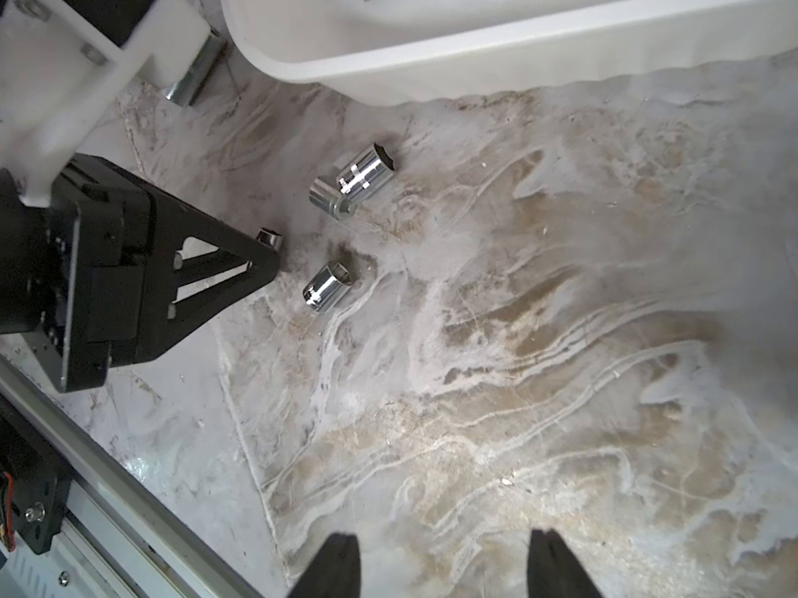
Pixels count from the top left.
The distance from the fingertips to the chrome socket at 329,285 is sixteen centimetres.
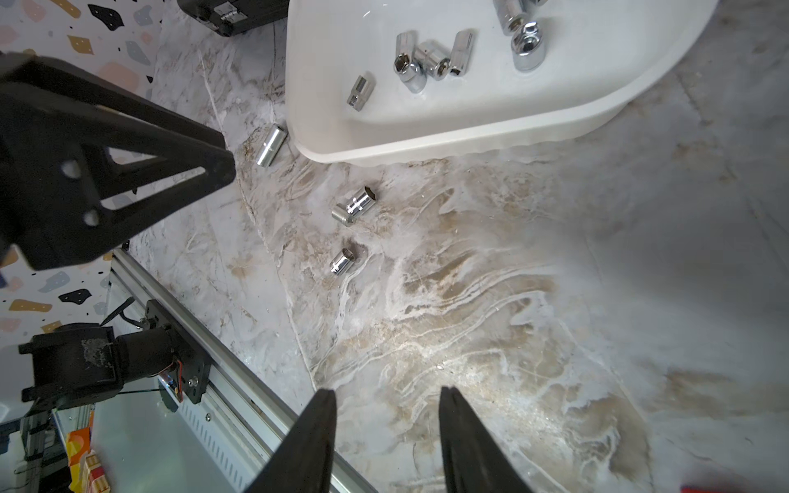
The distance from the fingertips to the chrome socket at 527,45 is twenty-one centimetres.
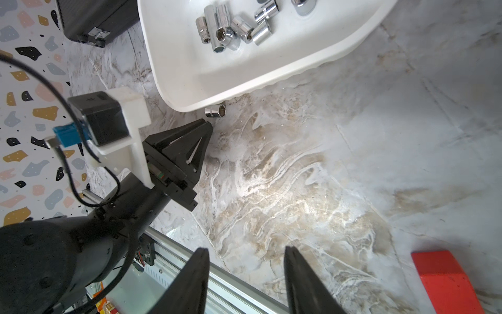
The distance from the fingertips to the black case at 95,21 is forty-one centimetres.
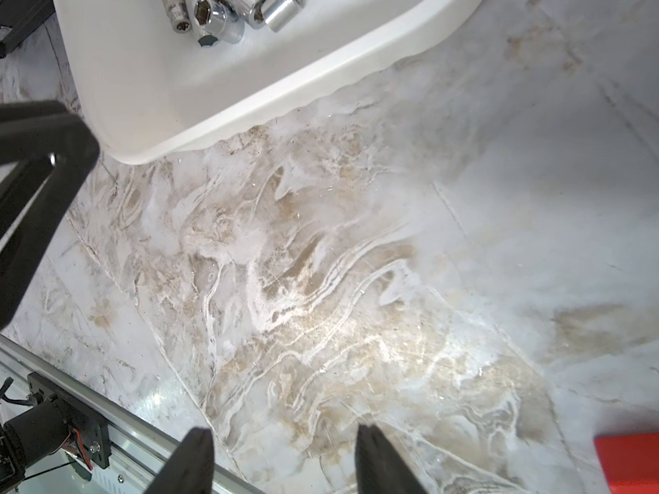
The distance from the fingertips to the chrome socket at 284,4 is twenty centimetres.
